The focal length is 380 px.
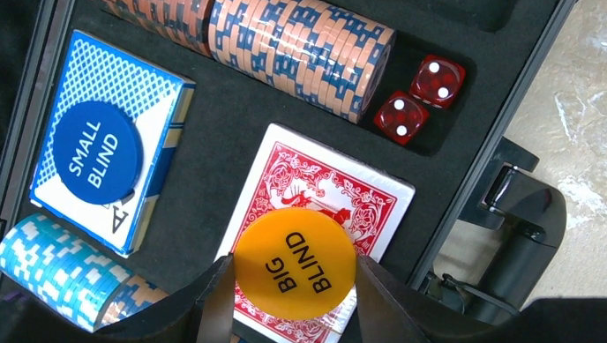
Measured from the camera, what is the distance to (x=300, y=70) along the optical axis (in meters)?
0.14

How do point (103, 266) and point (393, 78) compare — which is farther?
point (103, 266)

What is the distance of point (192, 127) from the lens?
0.575 ft

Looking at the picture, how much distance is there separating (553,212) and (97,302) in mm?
217

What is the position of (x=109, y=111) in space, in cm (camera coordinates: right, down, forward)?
(-8.8, -2.7, 17.3)

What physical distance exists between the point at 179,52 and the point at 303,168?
7.9 cm

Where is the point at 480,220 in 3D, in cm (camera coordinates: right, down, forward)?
(7.2, 2.0, 15.5)

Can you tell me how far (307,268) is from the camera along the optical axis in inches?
5.86

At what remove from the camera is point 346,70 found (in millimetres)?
139

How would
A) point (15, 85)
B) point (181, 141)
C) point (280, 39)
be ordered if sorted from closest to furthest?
point (280, 39)
point (181, 141)
point (15, 85)

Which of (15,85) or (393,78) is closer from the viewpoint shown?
(393,78)

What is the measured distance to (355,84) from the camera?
0.457 ft

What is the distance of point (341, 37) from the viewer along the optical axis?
0.14 meters

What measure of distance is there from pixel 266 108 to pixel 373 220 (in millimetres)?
65

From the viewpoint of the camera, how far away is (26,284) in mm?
196

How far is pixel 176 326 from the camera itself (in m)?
0.07

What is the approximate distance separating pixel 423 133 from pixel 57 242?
19.0 cm

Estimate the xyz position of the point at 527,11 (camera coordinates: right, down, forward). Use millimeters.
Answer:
(82, -59, 138)

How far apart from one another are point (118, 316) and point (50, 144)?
9.1cm

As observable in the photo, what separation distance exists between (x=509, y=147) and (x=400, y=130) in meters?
0.04

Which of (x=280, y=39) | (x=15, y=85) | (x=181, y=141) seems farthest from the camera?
(x=15, y=85)

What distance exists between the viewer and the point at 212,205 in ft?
0.58

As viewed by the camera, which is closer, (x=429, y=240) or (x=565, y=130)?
(x=429, y=240)
